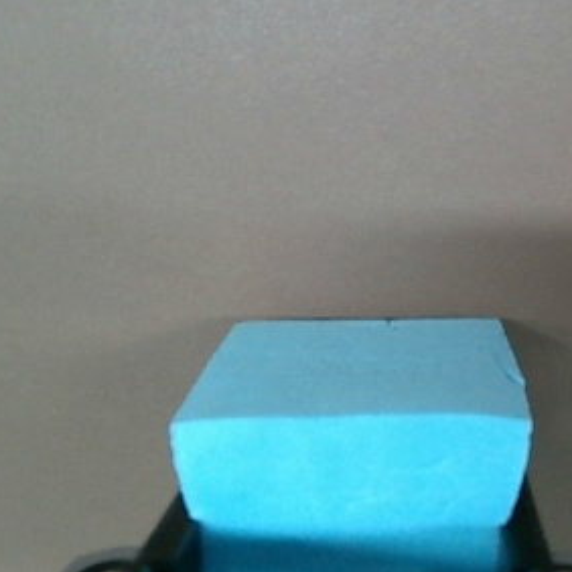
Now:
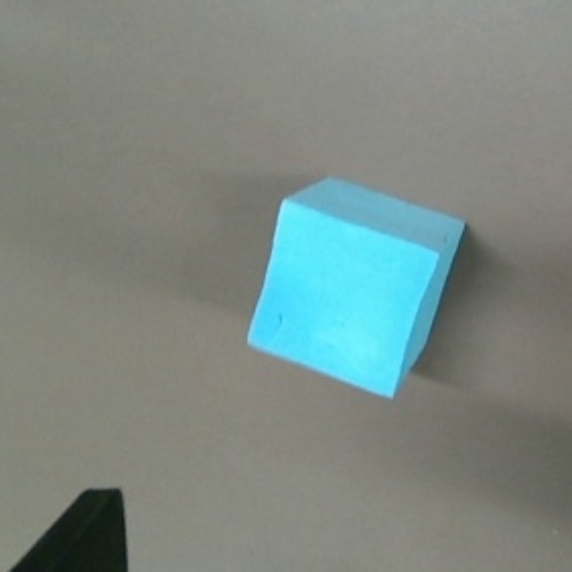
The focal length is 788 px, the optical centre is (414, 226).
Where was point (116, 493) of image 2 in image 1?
on the gripper
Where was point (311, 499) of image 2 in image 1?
out of view
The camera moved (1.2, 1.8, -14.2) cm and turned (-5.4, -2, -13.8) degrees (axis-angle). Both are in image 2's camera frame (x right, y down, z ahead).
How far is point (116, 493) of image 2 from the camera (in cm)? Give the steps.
In image 1: it moves with the camera, so can't triangulate
Estimated depth: about 14.8 cm
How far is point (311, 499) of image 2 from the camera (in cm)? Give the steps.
In image 1: out of view, so can't triangulate
Estimated depth: about 38.3 cm
